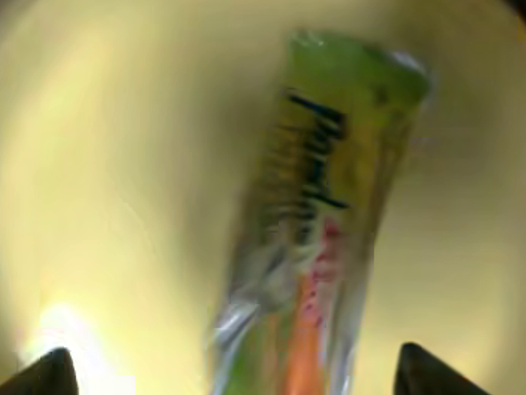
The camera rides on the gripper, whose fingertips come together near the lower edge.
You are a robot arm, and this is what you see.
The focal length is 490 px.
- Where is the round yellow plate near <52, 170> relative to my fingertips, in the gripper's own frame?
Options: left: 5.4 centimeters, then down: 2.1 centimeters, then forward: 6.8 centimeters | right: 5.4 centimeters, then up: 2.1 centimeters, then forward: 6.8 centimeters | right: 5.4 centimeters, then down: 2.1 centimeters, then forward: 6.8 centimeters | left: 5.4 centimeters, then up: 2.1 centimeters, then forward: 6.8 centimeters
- left: 5.4 centimeters, then up: 2.1 centimeters, then forward: 6.8 centimeters
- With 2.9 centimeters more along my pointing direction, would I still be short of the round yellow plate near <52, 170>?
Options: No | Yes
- Yes
